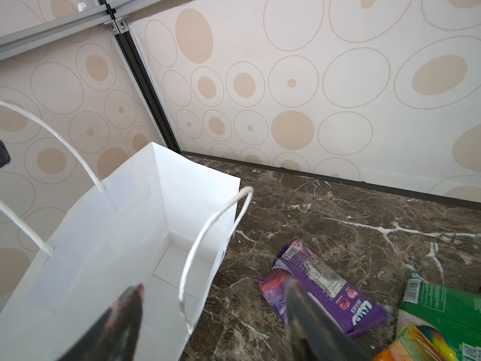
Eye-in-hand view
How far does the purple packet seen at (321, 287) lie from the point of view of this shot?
~31.2 cm

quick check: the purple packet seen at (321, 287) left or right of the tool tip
right

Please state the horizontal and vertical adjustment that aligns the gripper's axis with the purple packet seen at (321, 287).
right: 17.0 cm, down: 19.4 cm

